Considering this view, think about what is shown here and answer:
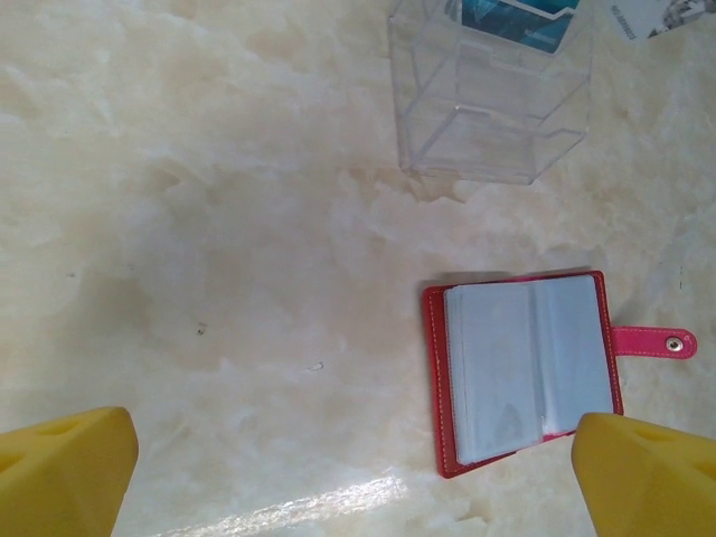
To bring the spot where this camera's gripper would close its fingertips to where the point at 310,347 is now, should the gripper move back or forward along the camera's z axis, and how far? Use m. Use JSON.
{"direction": "forward", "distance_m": 0.118}

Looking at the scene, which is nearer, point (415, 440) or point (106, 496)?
point (106, 496)

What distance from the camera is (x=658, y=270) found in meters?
0.36

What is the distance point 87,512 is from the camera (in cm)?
7.9

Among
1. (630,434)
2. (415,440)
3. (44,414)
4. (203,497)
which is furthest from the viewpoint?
(415,440)

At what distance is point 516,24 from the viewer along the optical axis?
245 mm

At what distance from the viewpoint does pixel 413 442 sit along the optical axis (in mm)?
233

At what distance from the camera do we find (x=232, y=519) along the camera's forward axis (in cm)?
18.7

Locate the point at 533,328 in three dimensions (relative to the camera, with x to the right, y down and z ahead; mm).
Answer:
(111, 34, 268)

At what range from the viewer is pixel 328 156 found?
22.8 cm

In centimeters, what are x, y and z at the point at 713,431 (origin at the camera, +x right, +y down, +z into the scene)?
(31.0, 13.6, 37.3)

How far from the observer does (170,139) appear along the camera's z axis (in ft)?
0.63

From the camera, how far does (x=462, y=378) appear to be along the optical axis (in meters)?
0.24

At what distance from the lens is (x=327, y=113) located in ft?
0.76

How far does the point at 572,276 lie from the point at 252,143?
8.81 inches

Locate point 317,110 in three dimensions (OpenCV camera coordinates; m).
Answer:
(-0.017, -0.084, 0.227)

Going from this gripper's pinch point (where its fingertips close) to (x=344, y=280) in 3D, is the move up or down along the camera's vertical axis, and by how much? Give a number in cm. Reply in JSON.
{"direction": "up", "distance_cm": 3.0}

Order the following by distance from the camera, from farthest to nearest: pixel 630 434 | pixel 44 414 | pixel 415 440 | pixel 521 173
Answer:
1. pixel 521 173
2. pixel 415 440
3. pixel 44 414
4. pixel 630 434

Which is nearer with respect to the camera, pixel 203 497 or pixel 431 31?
pixel 203 497

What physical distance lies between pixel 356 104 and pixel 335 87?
0.01m

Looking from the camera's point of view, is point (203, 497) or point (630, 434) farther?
point (203, 497)

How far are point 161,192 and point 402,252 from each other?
0.12 metres

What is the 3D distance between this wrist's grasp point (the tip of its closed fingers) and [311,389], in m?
0.12

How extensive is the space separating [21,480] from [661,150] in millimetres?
474

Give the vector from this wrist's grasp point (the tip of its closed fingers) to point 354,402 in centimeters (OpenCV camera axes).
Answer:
(0.1, 3.1, 12.6)

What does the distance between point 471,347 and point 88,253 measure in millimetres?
190

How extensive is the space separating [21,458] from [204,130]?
0.527 feet
